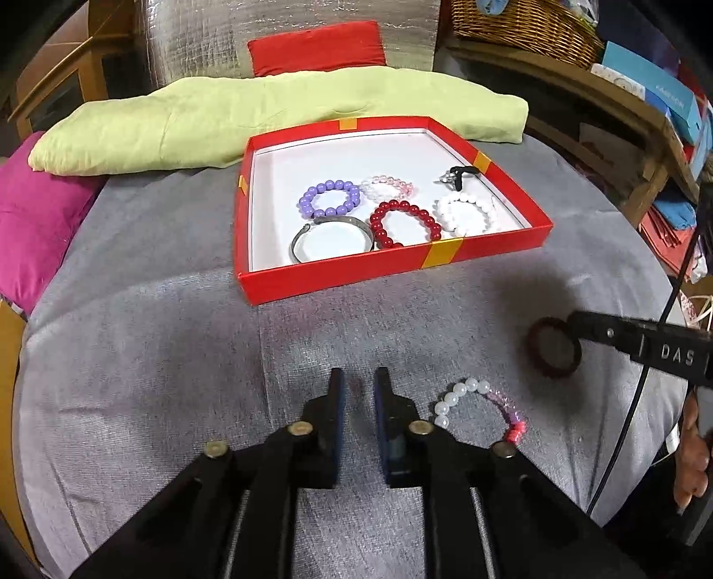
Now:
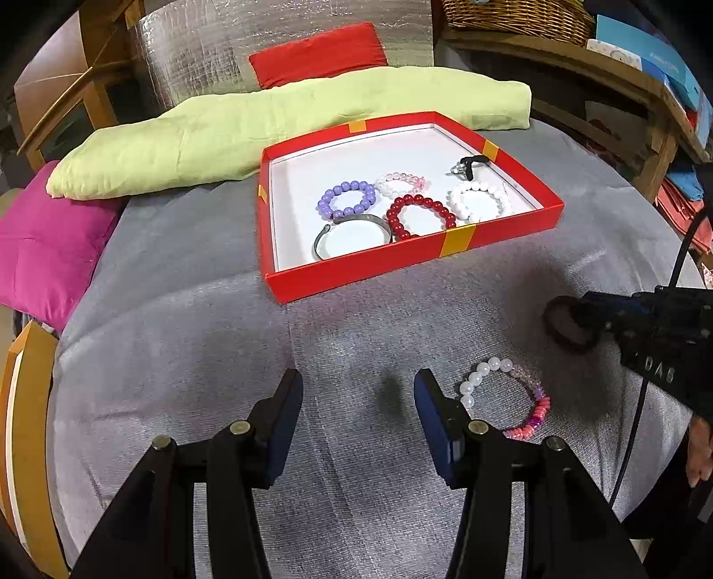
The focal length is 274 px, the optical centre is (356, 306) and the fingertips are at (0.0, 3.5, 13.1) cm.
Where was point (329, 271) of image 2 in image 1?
[305, 274]
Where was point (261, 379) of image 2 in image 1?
[228, 386]
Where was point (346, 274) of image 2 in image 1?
[322, 279]
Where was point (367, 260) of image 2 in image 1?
[346, 266]
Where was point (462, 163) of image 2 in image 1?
[452, 172]
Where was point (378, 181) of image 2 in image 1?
[364, 183]
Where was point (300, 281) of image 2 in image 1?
[274, 282]
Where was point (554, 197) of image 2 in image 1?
[543, 216]
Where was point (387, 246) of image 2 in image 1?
[368, 253]
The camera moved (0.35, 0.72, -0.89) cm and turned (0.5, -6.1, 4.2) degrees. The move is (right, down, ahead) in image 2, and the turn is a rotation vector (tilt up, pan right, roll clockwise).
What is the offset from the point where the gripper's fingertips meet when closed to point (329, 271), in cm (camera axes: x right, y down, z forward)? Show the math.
Match in image 1: (305, 274)
Lens distortion: small
Corrected for the turn = (305, 274) rotated by (-0.5, 6.1, -4.2) degrees = (333, 280)
Parallax in y = 280 - 271 = 9 px, too small to triangulate
Estimated depth ~ 18.2 cm
Right of the camera = (x - centre x) * depth / focal length = (329 - 356) * 18.2 / 274 = -1.8 cm
Down from the camera = (y - centre y) * depth / focal length = (271 - 306) * 18.2 / 274 = -2.3 cm
Offset = (right, down, depth) - fingertips = (-1.8, -2.3, 18.2) - (0.0, 3.5, 13.1) = (-1.8, -5.8, 5.1) cm
Between the fingers? no
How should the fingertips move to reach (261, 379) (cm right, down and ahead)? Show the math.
Match in image 1: (228, 386)
Lens distortion: too large to triangulate
Estimated depth ~ 16.1 cm
Right of the camera ~ -6.0 cm
Down from the camera ~ 4.6 cm
Offset = (right, down, depth) - fingertips = (-6.0, 4.6, 16.1) - (0.0, 3.5, 13.1) = (-6.0, 1.1, 3.0) cm
Between the fingers? no
